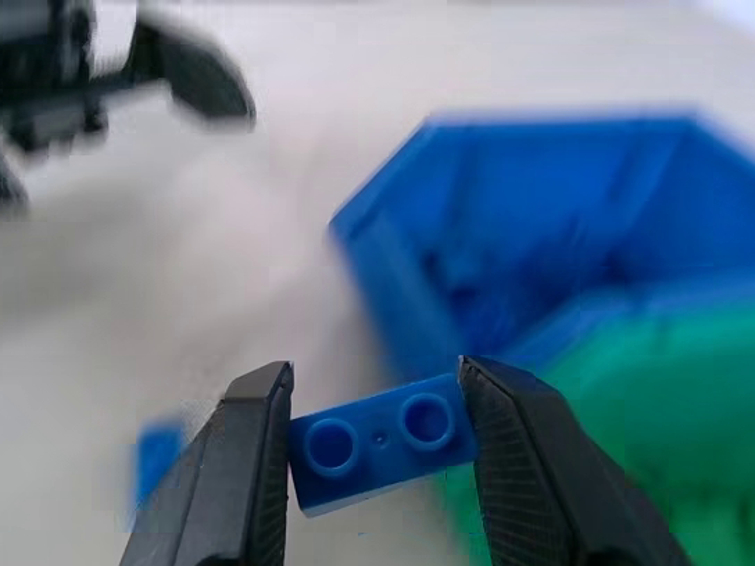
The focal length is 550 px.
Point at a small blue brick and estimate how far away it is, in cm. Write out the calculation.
Location: (353, 451)
Edge pixels: (365, 398), (392, 487)
Size in pixels = √((392 - 365)² + (487 - 398)²) = 93 px
Real size ≈ 1.5 cm
Depth = focal length × real size / size in pixels = 550 × 1.5 / 93 = 8.9 cm
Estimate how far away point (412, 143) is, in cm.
22.6
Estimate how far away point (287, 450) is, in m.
0.087
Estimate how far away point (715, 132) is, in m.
0.243
